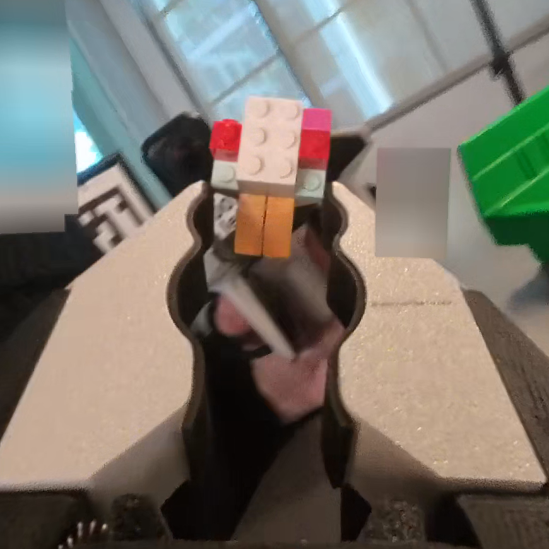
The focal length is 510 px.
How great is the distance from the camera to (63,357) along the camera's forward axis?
0.268ft

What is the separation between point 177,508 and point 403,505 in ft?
0.79

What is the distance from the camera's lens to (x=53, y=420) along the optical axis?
0.07m

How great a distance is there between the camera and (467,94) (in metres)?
2.73

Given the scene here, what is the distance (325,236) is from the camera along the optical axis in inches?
5.03

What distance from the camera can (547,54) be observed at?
8.285 ft

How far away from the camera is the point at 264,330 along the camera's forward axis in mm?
209

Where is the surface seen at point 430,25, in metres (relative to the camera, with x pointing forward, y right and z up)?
(2.705, 0.857, 1.386)

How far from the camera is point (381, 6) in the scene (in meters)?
2.77

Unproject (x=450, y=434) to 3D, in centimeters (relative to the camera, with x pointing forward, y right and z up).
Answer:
(7.1, 2.4, -2.1)

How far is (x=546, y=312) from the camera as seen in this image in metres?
0.31

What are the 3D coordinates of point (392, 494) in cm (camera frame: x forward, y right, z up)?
(7.2, 1.6, -2.9)

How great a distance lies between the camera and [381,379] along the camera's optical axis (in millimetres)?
78

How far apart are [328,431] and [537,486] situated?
28 mm
